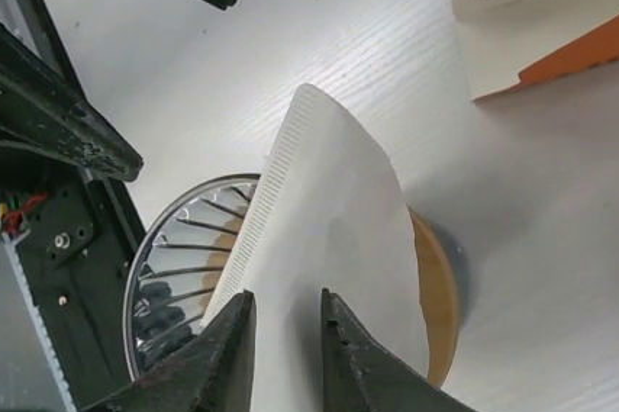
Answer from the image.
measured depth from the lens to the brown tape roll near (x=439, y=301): 22.0 cm
